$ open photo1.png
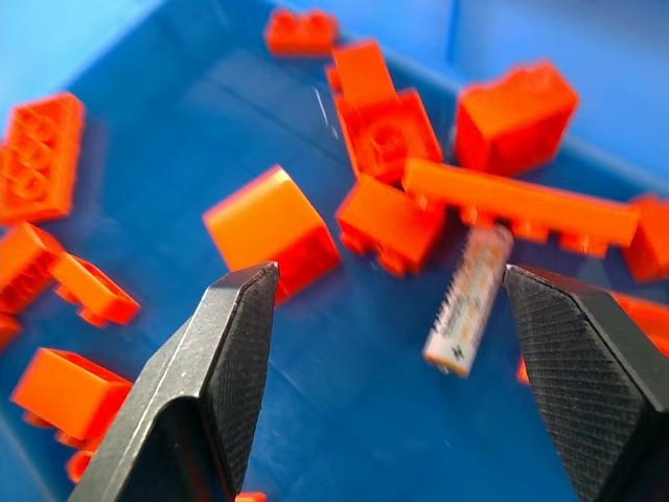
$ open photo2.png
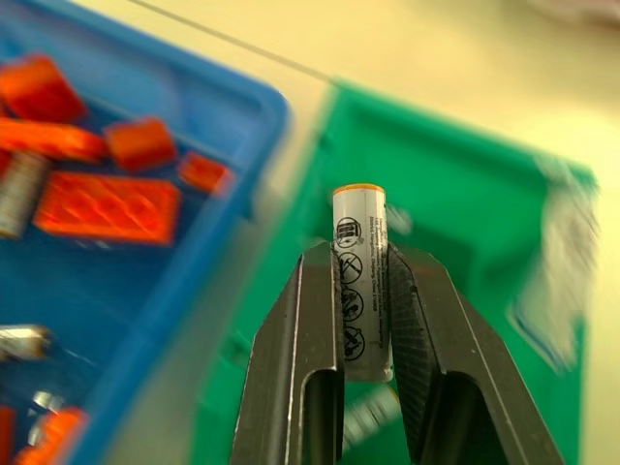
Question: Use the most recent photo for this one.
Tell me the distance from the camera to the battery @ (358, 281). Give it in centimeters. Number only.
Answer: 8.8

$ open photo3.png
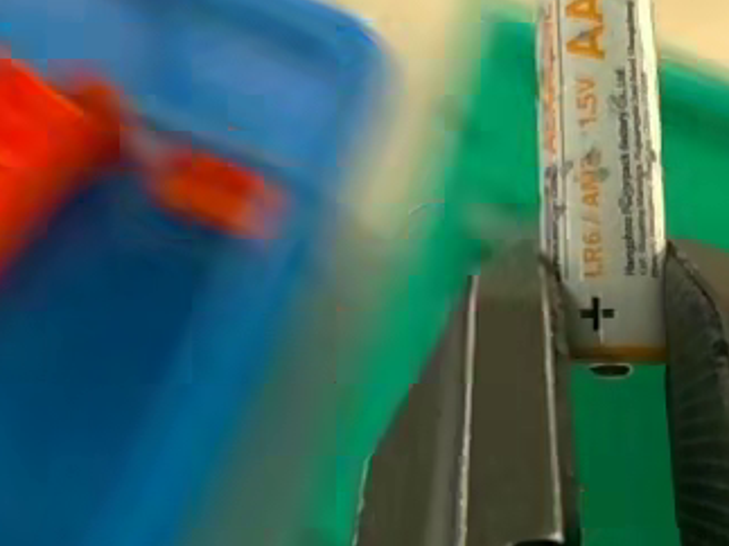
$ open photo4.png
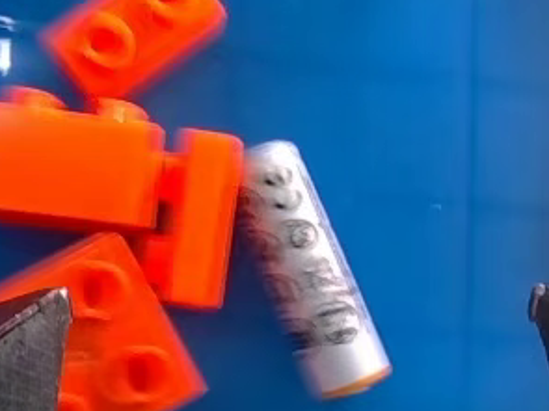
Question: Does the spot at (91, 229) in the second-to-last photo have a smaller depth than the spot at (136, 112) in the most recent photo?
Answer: No

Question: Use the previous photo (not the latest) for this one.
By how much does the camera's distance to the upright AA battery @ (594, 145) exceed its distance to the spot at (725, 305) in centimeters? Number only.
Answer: 2.2

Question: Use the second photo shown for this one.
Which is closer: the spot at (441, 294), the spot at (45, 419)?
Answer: spot at (441, 294)

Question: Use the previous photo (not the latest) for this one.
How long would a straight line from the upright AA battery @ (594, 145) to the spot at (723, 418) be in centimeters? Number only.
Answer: 4.0

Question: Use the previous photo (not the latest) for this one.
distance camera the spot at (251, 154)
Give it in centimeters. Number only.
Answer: 22.5

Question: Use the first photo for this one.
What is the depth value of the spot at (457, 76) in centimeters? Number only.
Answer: 16.7

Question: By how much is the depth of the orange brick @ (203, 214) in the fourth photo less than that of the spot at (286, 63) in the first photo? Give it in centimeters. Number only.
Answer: 6.3

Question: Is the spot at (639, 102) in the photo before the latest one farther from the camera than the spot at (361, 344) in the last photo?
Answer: No

